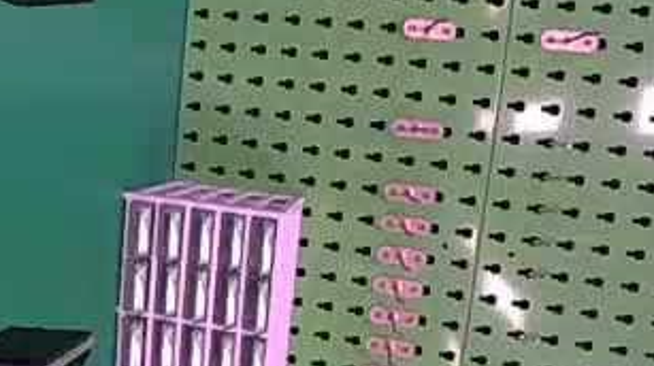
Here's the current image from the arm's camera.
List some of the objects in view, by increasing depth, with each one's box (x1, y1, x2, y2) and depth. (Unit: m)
- pink pegboard hook: [541, 30, 605, 53], 0.656 m
- pink pegboard hook: [403, 17, 464, 43], 0.681 m
- pink pegboard hook: [390, 119, 447, 140], 0.700 m
- pink pegboard hook: [383, 183, 441, 204], 0.710 m
- pink pegboard hook: [379, 215, 435, 236], 0.711 m
- pink pegboard hook: [377, 245, 426, 272], 0.711 m
- pink pegboard hook: [373, 277, 426, 302], 0.716 m
- pink pegboard hook: [369, 306, 420, 330], 0.722 m
- pink pegboard hook: [366, 336, 415, 357], 0.729 m

